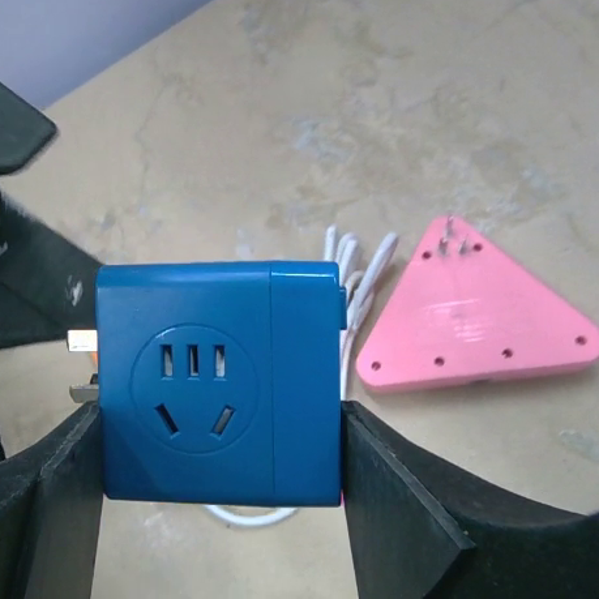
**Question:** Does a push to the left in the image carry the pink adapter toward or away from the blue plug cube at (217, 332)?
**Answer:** Toward

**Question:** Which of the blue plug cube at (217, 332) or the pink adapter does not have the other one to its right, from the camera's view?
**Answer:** The pink adapter

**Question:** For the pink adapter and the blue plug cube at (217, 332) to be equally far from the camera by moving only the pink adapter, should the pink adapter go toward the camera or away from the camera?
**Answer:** Toward the camera

